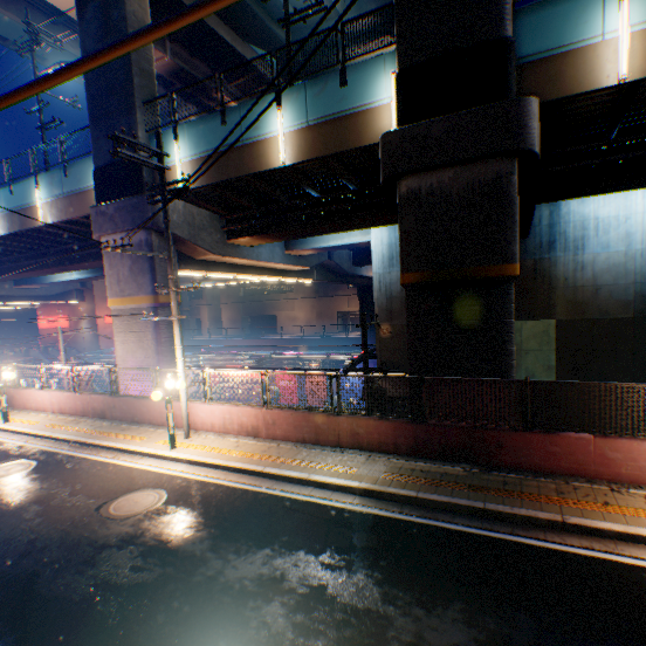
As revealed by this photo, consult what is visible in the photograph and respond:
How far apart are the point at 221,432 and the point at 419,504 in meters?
7.59

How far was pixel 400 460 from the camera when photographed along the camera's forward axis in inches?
386

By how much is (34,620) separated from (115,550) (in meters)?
1.62

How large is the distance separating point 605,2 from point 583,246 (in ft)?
33.4

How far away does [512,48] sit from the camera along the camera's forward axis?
983cm

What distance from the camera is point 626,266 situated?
1631 cm

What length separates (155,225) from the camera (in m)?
16.1

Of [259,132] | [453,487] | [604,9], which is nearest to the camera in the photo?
[453,487]

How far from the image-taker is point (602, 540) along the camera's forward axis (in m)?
6.30

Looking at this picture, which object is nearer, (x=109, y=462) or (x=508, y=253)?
(x=508, y=253)

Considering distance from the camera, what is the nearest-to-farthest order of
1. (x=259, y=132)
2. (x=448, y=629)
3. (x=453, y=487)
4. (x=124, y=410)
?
(x=448, y=629)
(x=453, y=487)
(x=259, y=132)
(x=124, y=410)

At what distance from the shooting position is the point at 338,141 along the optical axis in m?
12.8

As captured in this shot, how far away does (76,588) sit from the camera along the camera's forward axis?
6215 mm

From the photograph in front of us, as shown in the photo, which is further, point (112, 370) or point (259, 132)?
point (112, 370)

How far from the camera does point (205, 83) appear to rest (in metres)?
32.5

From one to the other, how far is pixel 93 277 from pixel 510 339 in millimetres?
35220

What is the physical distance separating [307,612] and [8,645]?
163 inches

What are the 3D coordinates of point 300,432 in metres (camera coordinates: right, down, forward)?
(-0.68, 3.42, 11.53)

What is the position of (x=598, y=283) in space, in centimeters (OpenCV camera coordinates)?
(1272, -178, 1681)

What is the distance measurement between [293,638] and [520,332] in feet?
57.2

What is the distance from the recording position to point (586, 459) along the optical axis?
805 centimetres

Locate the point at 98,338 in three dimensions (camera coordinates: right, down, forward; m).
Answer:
(-26.83, 2.03, 46.26)

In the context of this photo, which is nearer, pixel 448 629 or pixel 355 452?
pixel 448 629
